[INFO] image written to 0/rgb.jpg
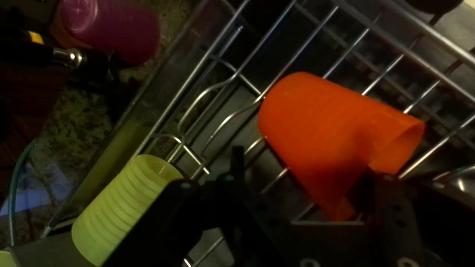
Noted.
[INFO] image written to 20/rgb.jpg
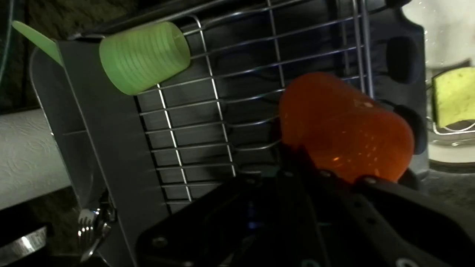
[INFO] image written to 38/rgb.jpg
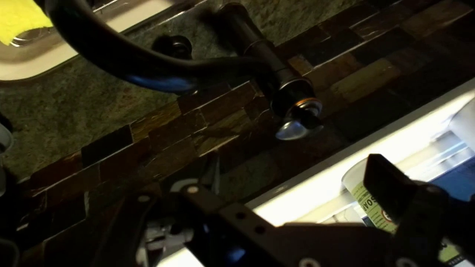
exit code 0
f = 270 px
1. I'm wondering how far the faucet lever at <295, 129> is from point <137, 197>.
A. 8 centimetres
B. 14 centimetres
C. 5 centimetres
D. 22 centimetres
D
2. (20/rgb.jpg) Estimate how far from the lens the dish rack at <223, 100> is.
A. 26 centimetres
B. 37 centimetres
B
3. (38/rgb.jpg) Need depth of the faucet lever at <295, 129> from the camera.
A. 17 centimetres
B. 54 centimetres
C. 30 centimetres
C
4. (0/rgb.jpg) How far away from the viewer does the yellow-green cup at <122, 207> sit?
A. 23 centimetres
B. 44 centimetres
A
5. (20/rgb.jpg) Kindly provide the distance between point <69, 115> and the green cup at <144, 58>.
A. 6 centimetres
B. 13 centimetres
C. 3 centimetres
B
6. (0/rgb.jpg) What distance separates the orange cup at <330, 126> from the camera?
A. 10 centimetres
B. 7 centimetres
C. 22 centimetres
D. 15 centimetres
D
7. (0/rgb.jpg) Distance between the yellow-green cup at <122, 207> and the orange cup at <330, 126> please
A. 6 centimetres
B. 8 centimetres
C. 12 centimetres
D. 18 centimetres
D
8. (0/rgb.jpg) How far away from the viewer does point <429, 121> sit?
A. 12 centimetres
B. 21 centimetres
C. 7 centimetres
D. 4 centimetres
B
